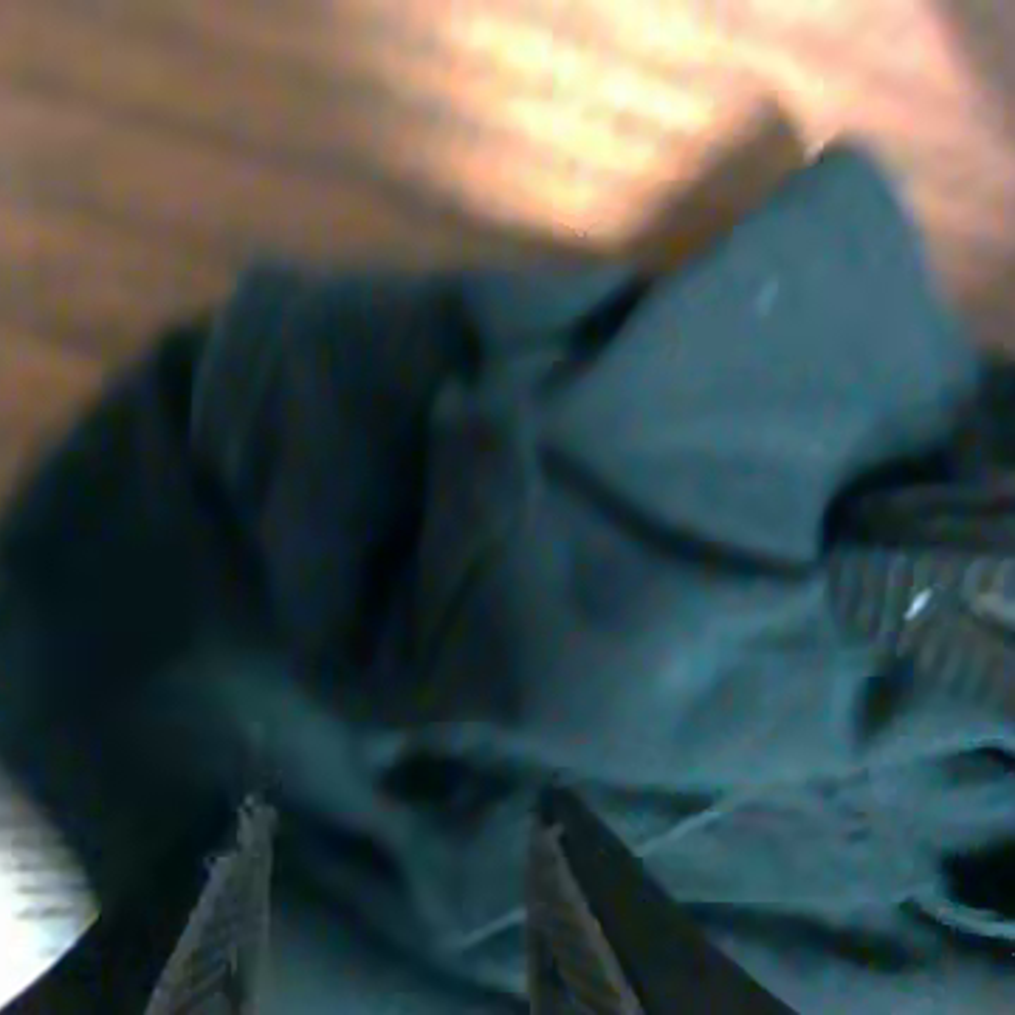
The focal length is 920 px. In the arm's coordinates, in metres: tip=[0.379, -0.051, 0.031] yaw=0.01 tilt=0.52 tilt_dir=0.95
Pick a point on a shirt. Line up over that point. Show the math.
Shirt: at (601, 508)
Where the gripper would land: (290, 737)
Error right in the picture ≈ 0.047 m
Error up in the picture ≈ 0.033 m
Picture right, in the arm's axes = (cos(yaw), sin(yaw)) = (cos(0.01), sin(0.01)) = (1.000, 0.010)
Picture up, in the arm's axes = (-sin(yaw), cos(yaw)) = (-0.010, 1.000)
Move = error right · picture right + error up · picture up = 0.047 · (1.000, 0.010) + 0.033 · (-0.010, 1.000) = (0.047, 0.033) m
Target = tip + move = (0.379, -0.051) + (0.047, 0.033) = (0.426, -0.018) m
Distance to move = √(0.047² + 0.033²) = 0.057 m
Lined up to begin with (within 0.02 m)? 0.057 ≥ 0.02, so no
